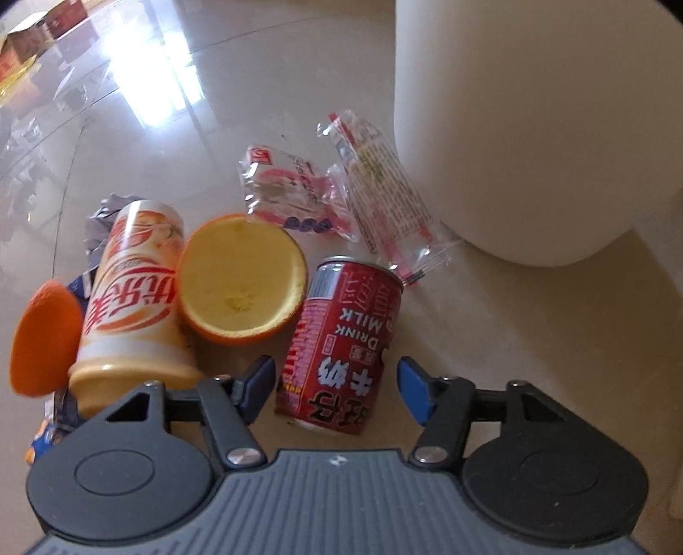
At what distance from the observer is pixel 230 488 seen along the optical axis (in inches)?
1.96

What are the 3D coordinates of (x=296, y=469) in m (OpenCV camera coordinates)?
(-0.009, 0.038, 0.058)

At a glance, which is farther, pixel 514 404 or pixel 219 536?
pixel 514 404

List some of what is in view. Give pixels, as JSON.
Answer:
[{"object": "red metal can", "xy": [341, 341]}]

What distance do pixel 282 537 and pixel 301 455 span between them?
0.94 inches

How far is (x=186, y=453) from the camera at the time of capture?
0.191ft

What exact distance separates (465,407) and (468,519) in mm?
42

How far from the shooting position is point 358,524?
0.043 metres

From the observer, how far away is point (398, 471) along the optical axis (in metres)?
0.057

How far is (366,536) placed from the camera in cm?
4.0

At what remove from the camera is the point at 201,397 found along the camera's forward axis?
0.087 m

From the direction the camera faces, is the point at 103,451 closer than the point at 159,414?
Yes

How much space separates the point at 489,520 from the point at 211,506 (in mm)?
50

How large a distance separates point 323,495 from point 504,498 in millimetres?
35

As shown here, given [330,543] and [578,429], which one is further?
[578,429]

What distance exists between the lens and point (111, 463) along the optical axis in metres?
0.047

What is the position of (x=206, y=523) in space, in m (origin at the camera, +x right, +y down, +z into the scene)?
(-0.023, 0.040, 0.040)

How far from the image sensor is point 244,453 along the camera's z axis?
0.205 ft
